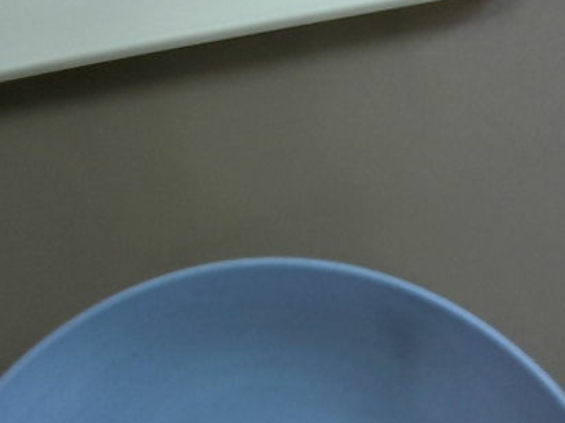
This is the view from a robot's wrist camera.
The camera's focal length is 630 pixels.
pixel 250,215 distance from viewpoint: 9.3 in
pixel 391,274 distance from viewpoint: 9.0 in
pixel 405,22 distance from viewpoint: 9.7 in
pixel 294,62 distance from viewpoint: 9.7 in
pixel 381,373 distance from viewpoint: 8.7 in
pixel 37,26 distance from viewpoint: 9.9 in
